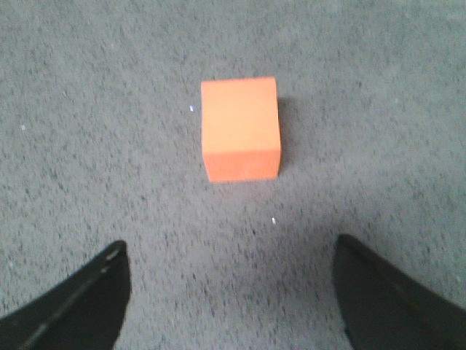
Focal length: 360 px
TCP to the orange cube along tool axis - 15.7 centimeters.
